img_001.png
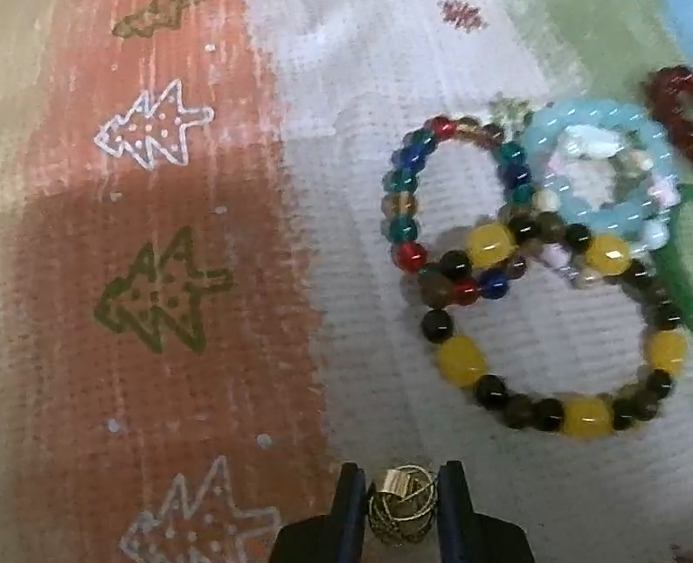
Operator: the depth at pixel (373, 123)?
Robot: approx. 186 mm
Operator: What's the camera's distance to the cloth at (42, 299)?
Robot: approx. 152 mm
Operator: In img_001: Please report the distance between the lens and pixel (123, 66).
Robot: approx. 195 mm
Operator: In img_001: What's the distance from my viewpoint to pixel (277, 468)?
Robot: approx. 133 mm
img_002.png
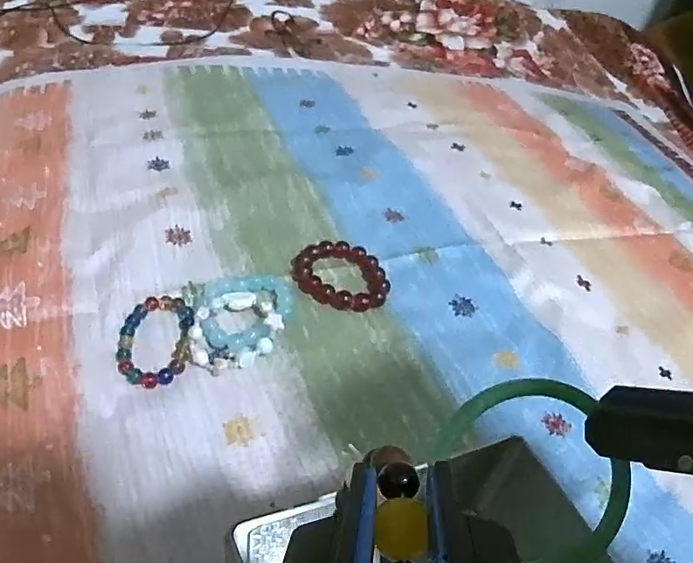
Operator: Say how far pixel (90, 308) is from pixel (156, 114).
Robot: approx. 296 mm
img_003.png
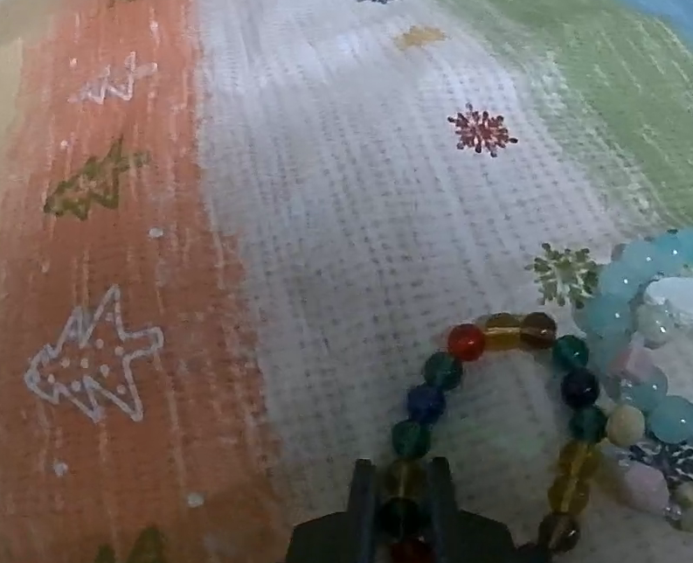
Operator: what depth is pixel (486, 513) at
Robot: approx. 105 mm
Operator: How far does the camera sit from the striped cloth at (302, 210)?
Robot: approx. 155 mm
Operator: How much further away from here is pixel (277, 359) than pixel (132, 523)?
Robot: approx. 21 mm
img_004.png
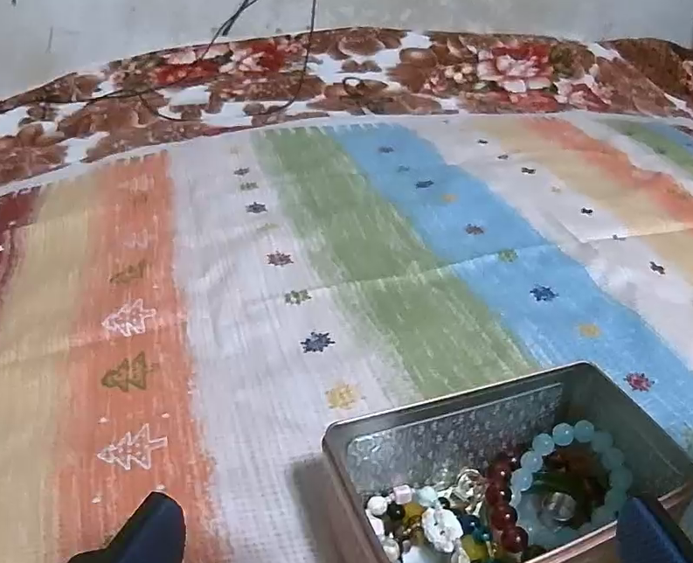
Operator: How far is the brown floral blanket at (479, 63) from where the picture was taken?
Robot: approx. 1034 mm
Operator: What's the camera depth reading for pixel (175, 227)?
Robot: approx. 523 mm
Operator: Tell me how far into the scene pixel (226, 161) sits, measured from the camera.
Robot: approx. 675 mm
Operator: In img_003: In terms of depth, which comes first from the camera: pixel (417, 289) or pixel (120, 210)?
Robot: pixel (417, 289)
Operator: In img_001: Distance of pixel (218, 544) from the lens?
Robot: approx. 123 mm
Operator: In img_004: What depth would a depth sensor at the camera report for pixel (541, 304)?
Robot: approx. 411 mm
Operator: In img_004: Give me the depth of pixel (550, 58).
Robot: approx. 1057 mm
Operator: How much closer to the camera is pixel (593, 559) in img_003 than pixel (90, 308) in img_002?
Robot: 235 mm
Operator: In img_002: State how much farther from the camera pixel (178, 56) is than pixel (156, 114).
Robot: approx. 128 mm
